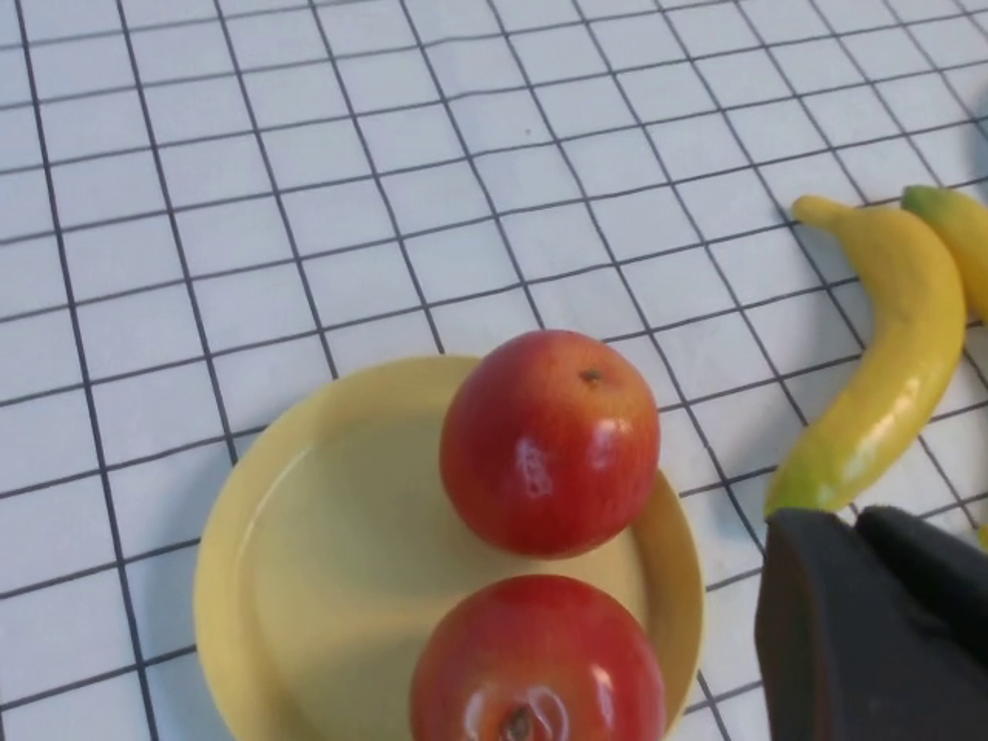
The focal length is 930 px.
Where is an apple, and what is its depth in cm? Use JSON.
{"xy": [550, 425], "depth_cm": 28.7}
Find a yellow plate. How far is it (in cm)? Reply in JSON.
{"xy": [337, 551], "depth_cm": 35.9}
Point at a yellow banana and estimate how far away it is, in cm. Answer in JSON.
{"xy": [900, 258], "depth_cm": 40.3}
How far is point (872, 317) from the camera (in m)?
0.422
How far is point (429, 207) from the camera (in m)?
0.440
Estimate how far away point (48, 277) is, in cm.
40.6
